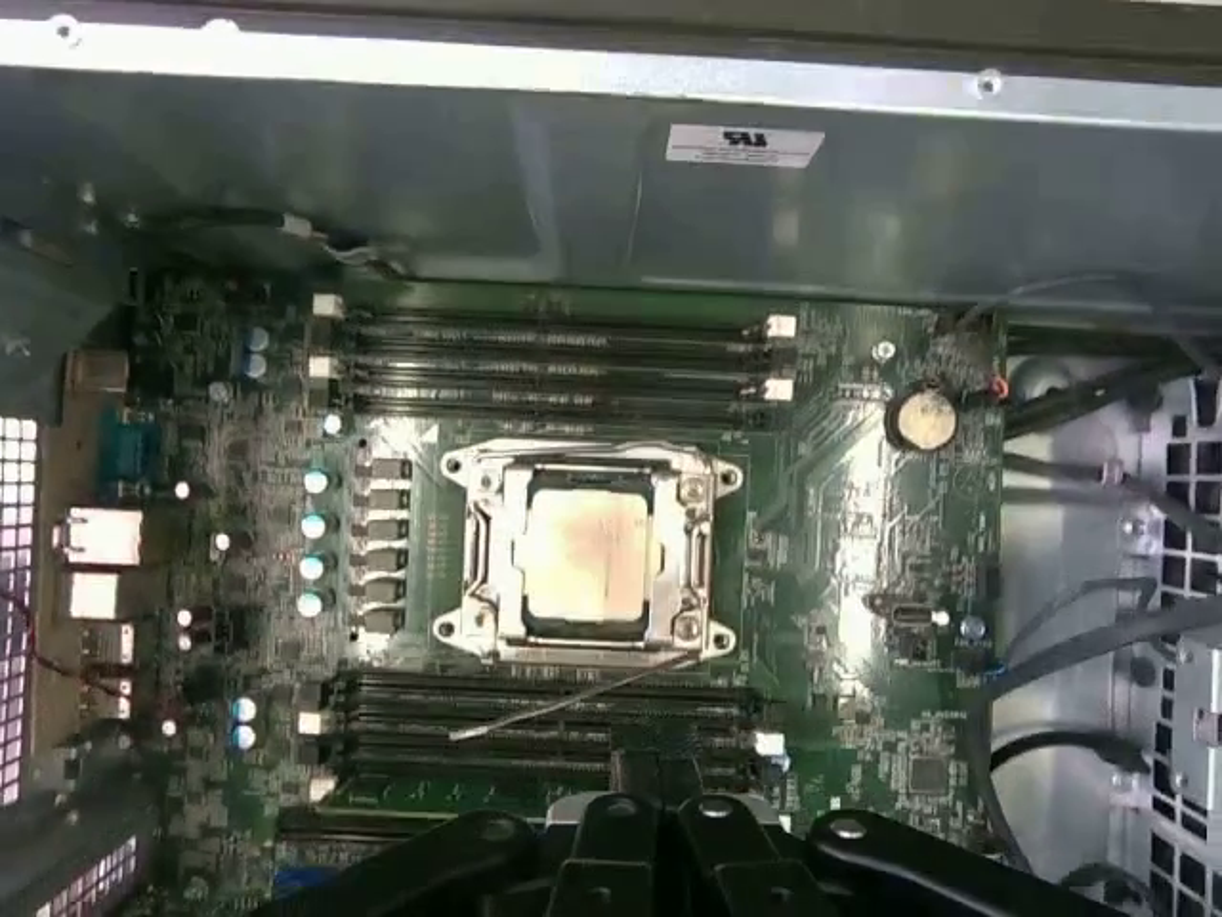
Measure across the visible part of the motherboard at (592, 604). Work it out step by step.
Physical size ≈ 29.3 cm
Endpoints: (160, 593), (994, 615)
Size in the image = √((994 − 160)² + (615 − 593)²) = 834 px
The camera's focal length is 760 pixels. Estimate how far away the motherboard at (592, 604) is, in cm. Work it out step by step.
Depth = focal length × physical size ÷ size in the image = 760 × 29.3 ÷ 834 = 26.7 cm
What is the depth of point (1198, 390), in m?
0.260
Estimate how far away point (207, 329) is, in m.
0.262
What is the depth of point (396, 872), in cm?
9.7
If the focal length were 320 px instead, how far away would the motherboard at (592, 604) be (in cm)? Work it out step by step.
Depth = focal length × physical size ÷ size in the image = 320 × 29.3 ÷ 834 = 11.2 cm
